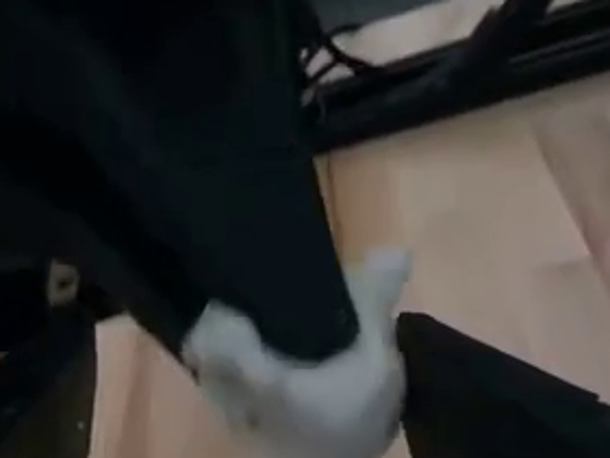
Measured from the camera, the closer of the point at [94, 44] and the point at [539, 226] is the point at [94, 44].
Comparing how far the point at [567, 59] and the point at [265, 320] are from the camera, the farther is the point at [567, 59].
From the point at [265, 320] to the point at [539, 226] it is 36.1 centimeters.
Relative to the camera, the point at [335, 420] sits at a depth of 9.9 centimeters.
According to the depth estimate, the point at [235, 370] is 10.0 centimeters from the camera.
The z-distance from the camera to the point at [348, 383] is 10.1 centimeters.
